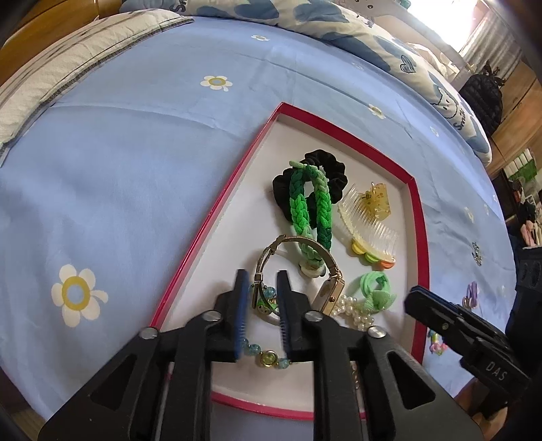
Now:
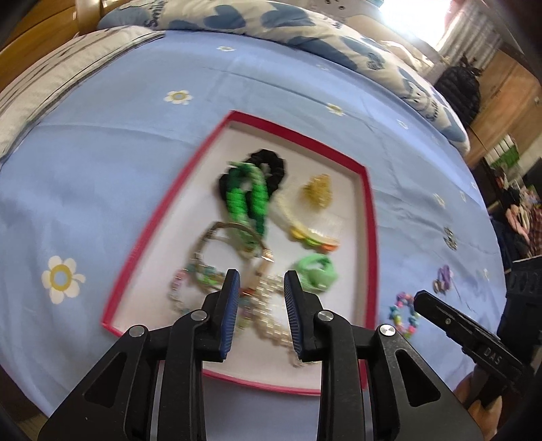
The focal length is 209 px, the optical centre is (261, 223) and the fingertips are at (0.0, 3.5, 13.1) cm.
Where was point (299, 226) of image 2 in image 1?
[359, 240]
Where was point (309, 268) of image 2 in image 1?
[371, 288]
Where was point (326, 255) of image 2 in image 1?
[383, 273]
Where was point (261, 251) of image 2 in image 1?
[329, 270]
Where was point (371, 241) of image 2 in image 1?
[423, 258]
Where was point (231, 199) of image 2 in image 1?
[295, 208]
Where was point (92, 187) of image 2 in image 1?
[114, 179]
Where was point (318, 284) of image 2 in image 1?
[381, 307]
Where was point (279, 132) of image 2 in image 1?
[331, 131]
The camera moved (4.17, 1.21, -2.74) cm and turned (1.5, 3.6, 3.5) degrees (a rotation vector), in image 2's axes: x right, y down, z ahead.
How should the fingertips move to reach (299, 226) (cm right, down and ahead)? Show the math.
In image 1: (359, 240)
Lens distortion: too large to triangulate
Depth by eye ≈ 20.9 cm
Right of the camera = (x - centre x) · depth / focal length = (299 - 261) · 20.9 / 209 = 3.8 cm
Down from the camera = (y - centre y) · depth / focal length = (226 - 223) · 20.9 / 209 = 0.3 cm
Offset = (right, down, depth) - fingertips = (3.8, 0.3, 20.9) - (0.0, 3.5, 13.1) = (3.8, -3.2, 7.8) cm
Between the fingers? no
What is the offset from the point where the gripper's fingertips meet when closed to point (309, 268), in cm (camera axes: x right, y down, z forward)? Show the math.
In image 1: (371, 288)
Lens distortion: too large to triangulate
Depth by eye ≈ 19.0 cm
Right of the camera ≈ 4.5 cm
Down from the camera ≈ 4.2 cm
Offset = (right, down, depth) - fingertips = (4.5, 4.2, 19.0) - (0.0, 3.5, 13.1) = (4.5, 0.7, 5.9) cm
Between the fingers? no
